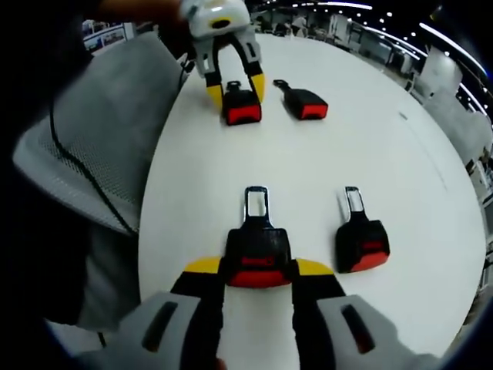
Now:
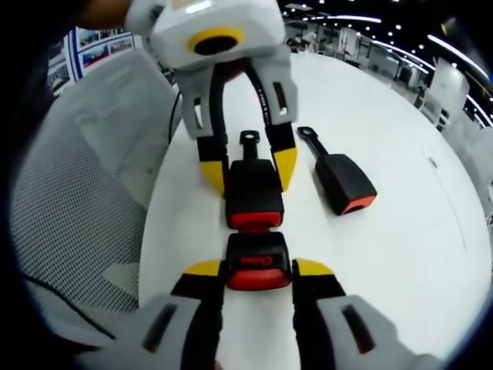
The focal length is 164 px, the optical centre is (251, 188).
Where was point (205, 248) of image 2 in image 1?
[206, 138]
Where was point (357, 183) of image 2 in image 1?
[311, 99]
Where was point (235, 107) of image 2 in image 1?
[227, 72]
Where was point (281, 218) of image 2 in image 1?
[260, 115]
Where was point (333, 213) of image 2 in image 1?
[296, 119]
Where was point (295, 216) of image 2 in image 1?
[269, 120]
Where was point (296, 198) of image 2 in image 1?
[270, 112]
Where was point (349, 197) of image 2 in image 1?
[304, 104]
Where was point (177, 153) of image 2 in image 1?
[185, 96]
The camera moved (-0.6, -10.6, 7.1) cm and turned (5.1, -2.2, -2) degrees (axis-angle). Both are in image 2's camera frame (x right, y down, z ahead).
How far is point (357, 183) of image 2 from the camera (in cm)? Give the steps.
Match in image 1: (311, 99)
Lens distortion: too large to triangulate
Depth ≈ 14.3 cm
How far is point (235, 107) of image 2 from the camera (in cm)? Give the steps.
Match in image 1: (227, 72)
Lens distortion: too large to triangulate
Depth ≈ 28.9 cm
